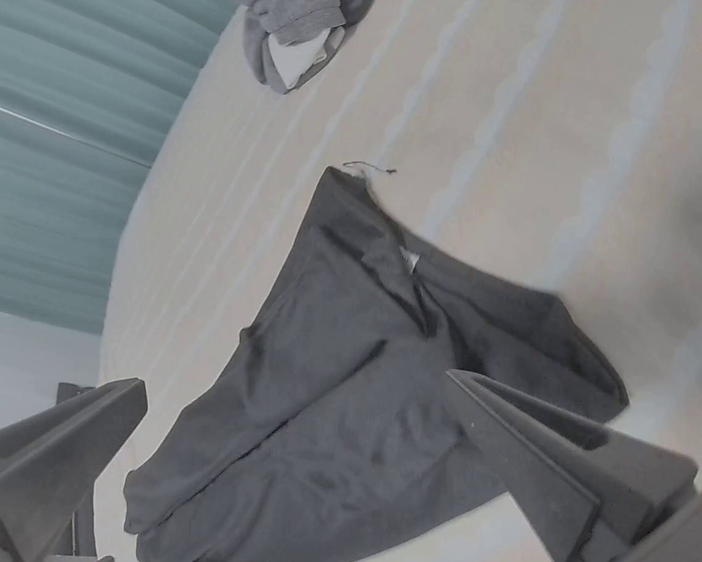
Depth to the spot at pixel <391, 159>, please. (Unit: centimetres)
23.4 cm.
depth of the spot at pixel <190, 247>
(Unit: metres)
0.512 m.
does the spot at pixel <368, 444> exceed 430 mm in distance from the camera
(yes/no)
No.
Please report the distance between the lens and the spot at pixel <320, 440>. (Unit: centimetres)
20.9 cm.
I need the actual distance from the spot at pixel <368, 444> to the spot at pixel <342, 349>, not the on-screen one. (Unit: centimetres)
6.4 cm.
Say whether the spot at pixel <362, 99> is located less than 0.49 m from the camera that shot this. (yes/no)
Yes.
